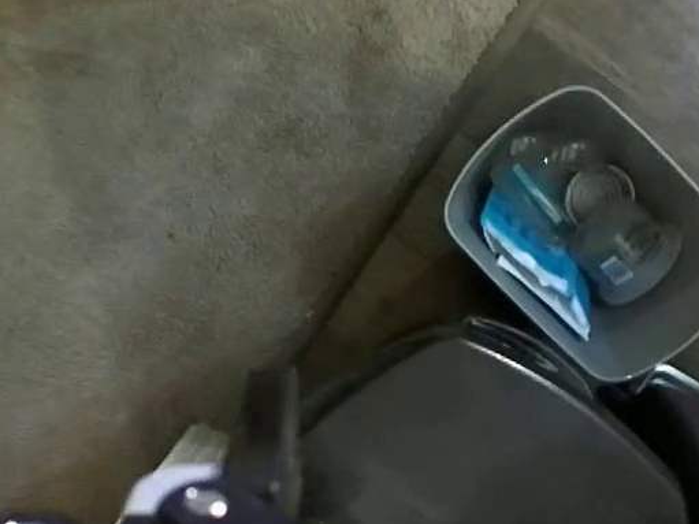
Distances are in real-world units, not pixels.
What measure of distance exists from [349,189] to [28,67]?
0.428m

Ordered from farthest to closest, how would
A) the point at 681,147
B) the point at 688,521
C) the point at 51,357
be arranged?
the point at 51,357 → the point at 681,147 → the point at 688,521

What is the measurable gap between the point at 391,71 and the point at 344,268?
249mm

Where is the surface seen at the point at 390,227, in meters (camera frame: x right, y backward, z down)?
(0.052, -1.248, -0.042)

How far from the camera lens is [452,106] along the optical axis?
120.8 centimetres

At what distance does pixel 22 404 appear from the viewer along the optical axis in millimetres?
1369

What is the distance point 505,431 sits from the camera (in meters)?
0.684

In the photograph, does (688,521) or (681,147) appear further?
(681,147)

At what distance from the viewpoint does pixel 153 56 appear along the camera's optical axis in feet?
4.101

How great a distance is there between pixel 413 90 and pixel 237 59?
0.713ft

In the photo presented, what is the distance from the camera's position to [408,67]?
1.203m

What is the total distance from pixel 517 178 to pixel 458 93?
0.186 m

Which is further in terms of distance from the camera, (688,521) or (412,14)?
(412,14)

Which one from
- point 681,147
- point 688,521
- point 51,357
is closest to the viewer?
point 688,521

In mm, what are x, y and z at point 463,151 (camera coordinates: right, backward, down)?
(138, -1217, -134)

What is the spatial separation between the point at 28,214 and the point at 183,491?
1.267 m

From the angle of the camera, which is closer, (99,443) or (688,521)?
(688,521)

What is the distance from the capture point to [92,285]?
1.323m

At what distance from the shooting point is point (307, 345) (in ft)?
4.246

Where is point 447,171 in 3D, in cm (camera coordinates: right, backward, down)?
(12.1, -122.9, -11.0)

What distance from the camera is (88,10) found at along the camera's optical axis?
1251 mm

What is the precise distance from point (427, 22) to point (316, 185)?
23.6cm

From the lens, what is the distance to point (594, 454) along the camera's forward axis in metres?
0.677
